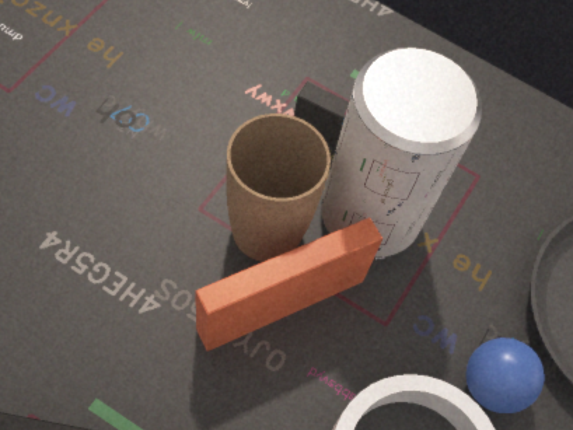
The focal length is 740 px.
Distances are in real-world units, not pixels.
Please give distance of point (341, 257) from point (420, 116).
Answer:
Around 8 centimeters.
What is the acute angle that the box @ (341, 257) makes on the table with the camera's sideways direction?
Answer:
Around 28°.
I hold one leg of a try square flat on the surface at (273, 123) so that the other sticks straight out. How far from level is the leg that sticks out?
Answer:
Around 1°.
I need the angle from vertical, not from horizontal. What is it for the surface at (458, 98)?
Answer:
Around 90°.
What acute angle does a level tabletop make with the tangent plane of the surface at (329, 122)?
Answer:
Around 90°.
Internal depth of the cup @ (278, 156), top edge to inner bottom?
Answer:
Around 8 centimeters.
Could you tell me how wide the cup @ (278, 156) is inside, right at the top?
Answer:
Around 5 centimeters.
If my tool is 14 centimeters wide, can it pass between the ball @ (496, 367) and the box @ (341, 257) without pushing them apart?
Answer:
No.
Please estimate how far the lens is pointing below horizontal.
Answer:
Around 60°.
